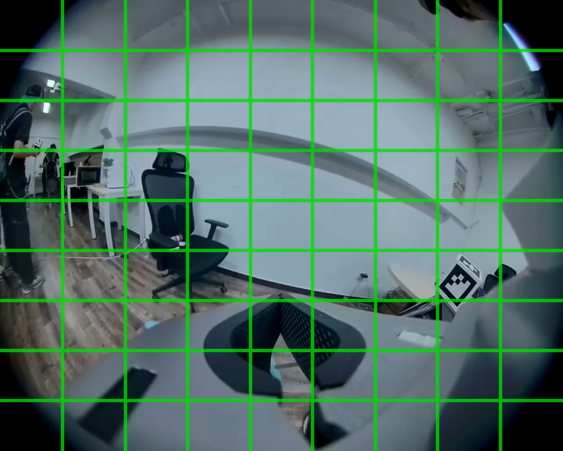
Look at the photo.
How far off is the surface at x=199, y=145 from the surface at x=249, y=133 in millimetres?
574 mm.
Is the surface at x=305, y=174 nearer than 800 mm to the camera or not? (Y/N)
N.
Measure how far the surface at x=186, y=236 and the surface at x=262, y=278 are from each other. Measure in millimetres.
916 mm.
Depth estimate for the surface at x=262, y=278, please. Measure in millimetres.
1441 mm.
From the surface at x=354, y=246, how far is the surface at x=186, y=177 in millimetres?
1802 mm.
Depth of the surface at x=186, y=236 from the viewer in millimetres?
1117 mm.
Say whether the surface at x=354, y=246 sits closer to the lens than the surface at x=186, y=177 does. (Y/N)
N.
